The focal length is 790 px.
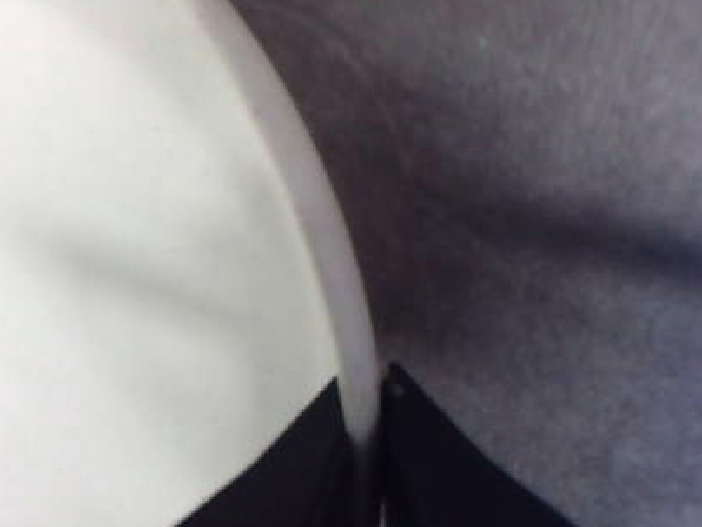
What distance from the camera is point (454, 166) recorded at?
0.594 feet

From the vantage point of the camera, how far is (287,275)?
145 millimetres

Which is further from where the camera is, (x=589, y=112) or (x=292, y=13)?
(x=292, y=13)

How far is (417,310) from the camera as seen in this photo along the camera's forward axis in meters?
0.190

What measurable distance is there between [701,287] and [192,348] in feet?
0.348

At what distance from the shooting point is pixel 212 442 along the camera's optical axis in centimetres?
16.6

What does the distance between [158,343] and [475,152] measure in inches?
3.20

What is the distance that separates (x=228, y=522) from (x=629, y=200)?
11.7cm

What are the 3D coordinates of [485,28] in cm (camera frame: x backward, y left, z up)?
(-17.5, -3.0, 5.3)

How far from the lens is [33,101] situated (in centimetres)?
16.5

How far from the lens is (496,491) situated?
0.090 m

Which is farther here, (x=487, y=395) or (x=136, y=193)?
(x=487, y=395)

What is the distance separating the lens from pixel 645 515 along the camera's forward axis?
17.4cm

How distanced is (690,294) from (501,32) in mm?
70

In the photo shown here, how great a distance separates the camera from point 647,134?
0.536 ft

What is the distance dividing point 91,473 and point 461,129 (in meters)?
0.117

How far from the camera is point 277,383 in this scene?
154 millimetres

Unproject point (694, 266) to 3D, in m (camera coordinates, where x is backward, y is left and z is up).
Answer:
(-0.163, -0.071, -0.001)

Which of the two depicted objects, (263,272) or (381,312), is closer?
(263,272)

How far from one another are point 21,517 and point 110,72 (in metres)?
0.117

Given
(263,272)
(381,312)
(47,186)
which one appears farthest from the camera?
(381,312)

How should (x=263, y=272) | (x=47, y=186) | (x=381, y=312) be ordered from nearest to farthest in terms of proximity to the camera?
(x=263, y=272), (x=47, y=186), (x=381, y=312)

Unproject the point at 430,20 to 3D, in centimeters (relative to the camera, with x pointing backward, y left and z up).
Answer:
(-18.0, -1.8, 5.6)
